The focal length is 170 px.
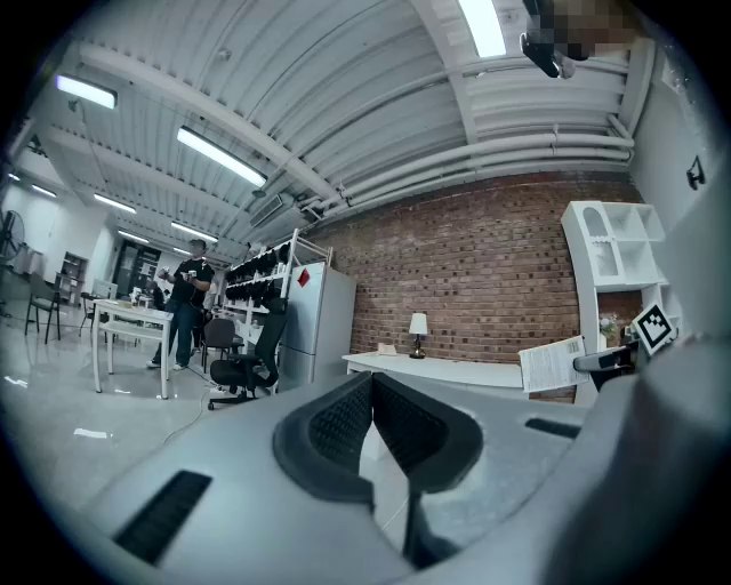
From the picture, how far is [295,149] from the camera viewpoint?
1.65m

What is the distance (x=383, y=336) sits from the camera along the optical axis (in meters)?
1.72

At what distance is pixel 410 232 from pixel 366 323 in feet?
3.66

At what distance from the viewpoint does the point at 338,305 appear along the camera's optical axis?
5.587ft

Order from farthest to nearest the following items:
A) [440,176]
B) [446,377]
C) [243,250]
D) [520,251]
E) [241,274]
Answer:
1. [243,250]
2. [241,274]
3. [440,176]
4. [520,251]
5. [446,377]

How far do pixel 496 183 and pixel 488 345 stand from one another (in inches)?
62.97

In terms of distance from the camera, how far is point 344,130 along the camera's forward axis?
1.44m

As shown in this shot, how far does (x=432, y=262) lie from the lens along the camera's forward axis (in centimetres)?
160.0

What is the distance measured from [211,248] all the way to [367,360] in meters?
5.50

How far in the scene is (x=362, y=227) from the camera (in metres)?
2.21

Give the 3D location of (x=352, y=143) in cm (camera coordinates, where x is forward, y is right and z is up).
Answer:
(159.9, -17.2, 166.2)

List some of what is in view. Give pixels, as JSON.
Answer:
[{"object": "white sheet", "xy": [551, 367]}]

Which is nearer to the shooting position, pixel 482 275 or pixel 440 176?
pixel 482 275

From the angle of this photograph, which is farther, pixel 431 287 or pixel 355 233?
pixel 355 233

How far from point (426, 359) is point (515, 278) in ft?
3.31

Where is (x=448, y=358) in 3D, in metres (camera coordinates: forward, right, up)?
(1.331, 0.686, -0.581)

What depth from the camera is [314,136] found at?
1.38m

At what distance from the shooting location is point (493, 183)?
54.07 inches
